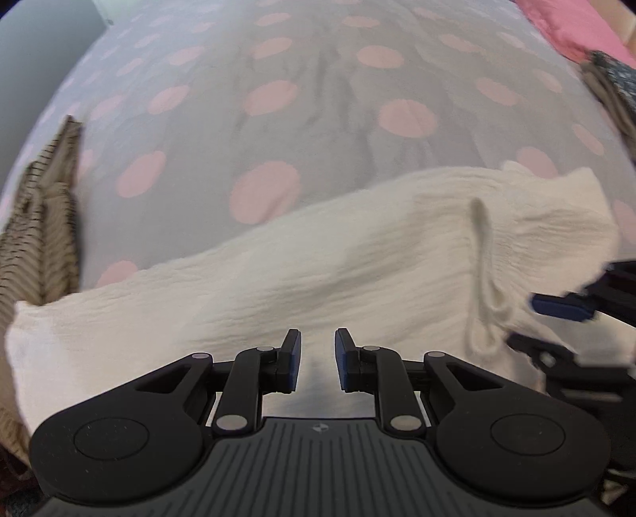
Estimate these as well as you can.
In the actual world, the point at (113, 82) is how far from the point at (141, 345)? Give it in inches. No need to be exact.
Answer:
Looks like 23in.
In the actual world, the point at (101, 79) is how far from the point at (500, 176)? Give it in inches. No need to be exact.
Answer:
Looks like 32in.
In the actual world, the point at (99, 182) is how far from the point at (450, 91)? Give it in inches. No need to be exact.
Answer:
Looks like 20in.
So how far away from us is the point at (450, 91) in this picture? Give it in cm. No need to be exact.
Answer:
Roughly 33cm from the viewpoint.
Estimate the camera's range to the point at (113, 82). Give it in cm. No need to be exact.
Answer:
Approximately 43cm.
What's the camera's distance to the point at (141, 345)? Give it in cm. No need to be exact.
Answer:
Depth: 24cm.
